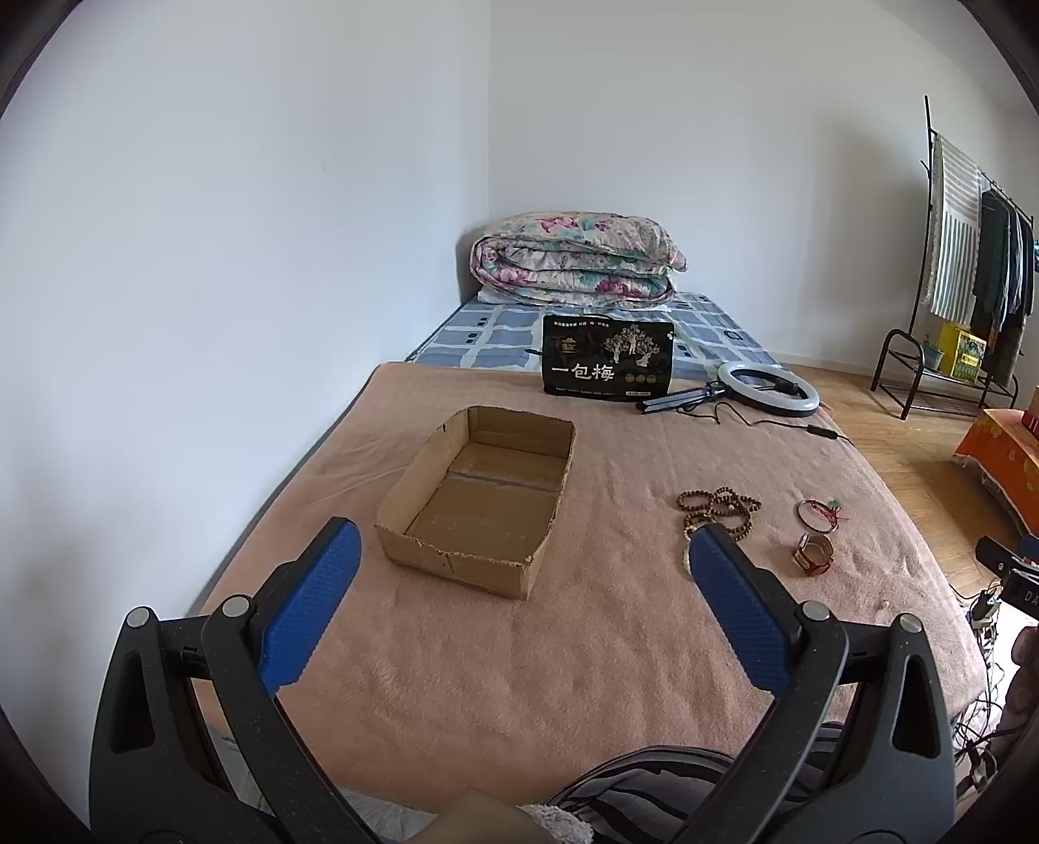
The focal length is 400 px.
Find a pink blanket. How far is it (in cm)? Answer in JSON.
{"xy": [434, 687], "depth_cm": 28.0}
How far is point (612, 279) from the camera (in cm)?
131.5
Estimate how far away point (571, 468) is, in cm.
55.7
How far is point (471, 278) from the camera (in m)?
1.516
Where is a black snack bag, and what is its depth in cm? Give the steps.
Location: (589, 356)
Opposite edges: (542, 354), (671, 363)
Size in the image = sqrt((671 - 542)^2 + (363 - 354)^2) = 129 px
Physical size: about 23.6 cm
Depth = focal length * physical size / size in the image = 400 * 23.6 / 129 = 73.2 cm
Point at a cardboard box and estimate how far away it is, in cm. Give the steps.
Location: (471, 511)
Opposite edges: (405, 470), (555, 514)
Size in the image = sqrt((555 - 405)^2 + (514 - 470)^2) = 156 px
Physical size: about 18.6 cm
Depth = focal length * physical size / size in the image = 400 * 18.6 / 156 = 47.7 cm
